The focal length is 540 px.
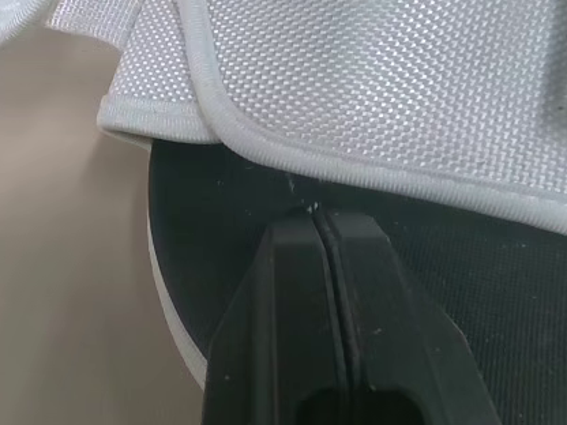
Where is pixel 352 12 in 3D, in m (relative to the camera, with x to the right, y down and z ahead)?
(0.013, -0.039, 0.104)

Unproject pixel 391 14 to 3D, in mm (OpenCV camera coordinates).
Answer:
(21, -39, 103)

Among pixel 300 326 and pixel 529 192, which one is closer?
pixel 300 326

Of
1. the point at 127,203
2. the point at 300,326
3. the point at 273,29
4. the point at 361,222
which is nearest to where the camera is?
the point at 300,326

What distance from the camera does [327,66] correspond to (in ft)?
0.33

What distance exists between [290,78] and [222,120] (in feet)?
0.05

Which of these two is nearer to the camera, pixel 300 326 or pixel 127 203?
pixel 300 326

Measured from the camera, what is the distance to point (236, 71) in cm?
10.5

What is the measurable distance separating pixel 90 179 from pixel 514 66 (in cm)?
10.8

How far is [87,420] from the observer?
110 mm

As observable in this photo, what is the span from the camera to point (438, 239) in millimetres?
97

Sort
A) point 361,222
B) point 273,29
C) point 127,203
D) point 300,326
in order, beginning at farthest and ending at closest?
point 127,203 → point 273,29 → point 361,222 → point 300,326

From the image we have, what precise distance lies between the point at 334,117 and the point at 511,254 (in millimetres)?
40

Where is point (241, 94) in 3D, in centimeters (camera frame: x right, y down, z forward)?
(-0.8, -2.3, 10.3)

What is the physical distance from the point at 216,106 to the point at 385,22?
36mm

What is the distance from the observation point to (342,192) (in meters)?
0.10

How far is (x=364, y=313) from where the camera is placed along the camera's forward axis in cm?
6.3

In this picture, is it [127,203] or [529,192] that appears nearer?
[529,192]

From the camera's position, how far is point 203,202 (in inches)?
4.35

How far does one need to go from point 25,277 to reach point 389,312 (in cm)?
10.4

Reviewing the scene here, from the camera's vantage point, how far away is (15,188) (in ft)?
0.49

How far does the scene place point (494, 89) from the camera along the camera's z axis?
0.329 ft
